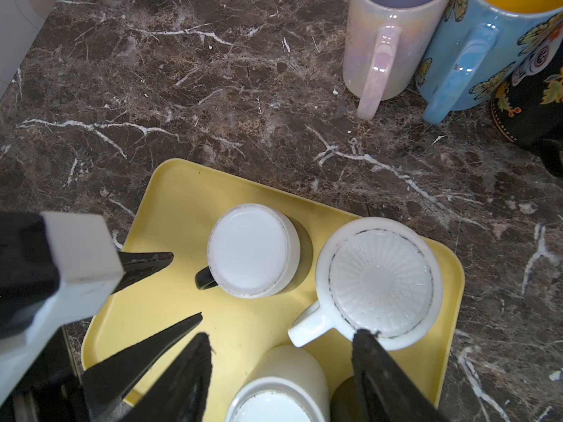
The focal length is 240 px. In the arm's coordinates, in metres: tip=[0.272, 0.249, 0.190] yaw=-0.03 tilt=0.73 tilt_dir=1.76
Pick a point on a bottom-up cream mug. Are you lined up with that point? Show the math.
Bottom-up cream mug: pixel (378, 270)
Where the gripper would land if lowered straight down: (310, 296)
Offset right in the image ~ 0.057 m
Offset up in the image ~ 0.027 m
Image right, in the arm's axes = (cos(yaw), sin(yaw)) = (cos(-0.03), sin(-0.03)) = (1.000, -0.030)
Image up, in the arm's axes = (-sin(yaw), cos(yaw)) = (0.030, 1.000)
Move = offset right * image right + offset up * image up = 0.057 * (1.000, -0.030) + 0.027 * (0.030, 1.000) = (0.058, 0.025) m
Goal = tip + move = (0.272, 0.249) + (0.058, 0.025) = (0.330, 0.274) m
Distance to move = sqrt(0.058**2 + 0.025**2) = 0.063 m
Lined up (within 0.02 m)? 0.063 >= 0.02, so no
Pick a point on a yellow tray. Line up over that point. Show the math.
Yellow tray: pixel (190, 194)
Where the gripper would land if lowered straight down: (310, 296)
Offset right in the image ~ -0.156 m
Offset up in the image ~ 0.119 m
Image right, in the arm's axes = (cos(yaw), sin(yaw)) = (cos(-0.03), sin(-0.03)) = (1.000, -0.030)
Image up, in the arm's axes = (-sin(yaw), cos(yaw)) = (0.030, 1.000)
Move = offset right * image right + offset up * image up = -0.156 * (1.000, -0.030) + 0.119 * (0.030, 1.000) = (-0.152, 0.124) m
Goal = tip + move = (0.272, 0.249) + (-0.152, 0.124) = (0.120, 0.373) m
Distance to move = sqrt((-0.152)**2 + 0.124**2) = 0.196 m
Lined up already (within 0.02 m)? 0.196 >= 0.02, so no
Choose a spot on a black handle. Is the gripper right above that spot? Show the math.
Black handle: pixel (204, 280)
Where the gripper would land if lowered straight down: (310, 296)
Offset right in the image ~ -0.097 m
Offset up in the image ~ 0.018 m
Image right, in the arm's axes = (cos(yaw), sin(yaw)) = (cos(-0.03), sin(-0.03)) = (1.000, -0.030)
Image up, in the arm's axes = (-sin(yaw), cos(yaw)) = (0.030, 1.000)
Move = offset right * image right + offset up * image up = -0.097 * (1.000, -0.030) + 0.018 * (0.030, 1.000) = (-0.096, 0.021) m
Goal = tip + move = (0.272, 0.249) + (-0.096, 0.021) = (0.176, 0.270) m
Distance to move = sqrt((-0.096)**2 + 0.021**2) = 0.098 m
Lined up (within 0.02 m)? 0.098 >= 0.02, so no
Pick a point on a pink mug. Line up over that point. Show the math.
Pink mug: pixel (389, 27)
Where the gripper would land if lowered straight down: (310, 296)
Offset right in the image ~ 0.081 m
Offset up in the image ~ 0.214 m
Image right, in the arm's axes = (cos(yaw), sin(yaw)) = (cos(-0.03), sin(-0.03)) = (1.000, -0.030)
Image up, in the arm's axes = (-sin(yaw), cos(yaw)) = (0.030, 1.000)
Move = offset right * image right + offset up * image up = 0.081 * (1.000, -0.030) + 0.214 * (0.030, 1.000) = (0.087, 0.212) m
Goal = tip + move = (0.272, 0.249) + (0.087, 0.212) = (0.359, 0.461) m
Distance to move = sqrt(0.087**2 + 0.212**2) = 0.229 m
Lined up already (within 0.02 m)? 0.229 >= 0.02, so no
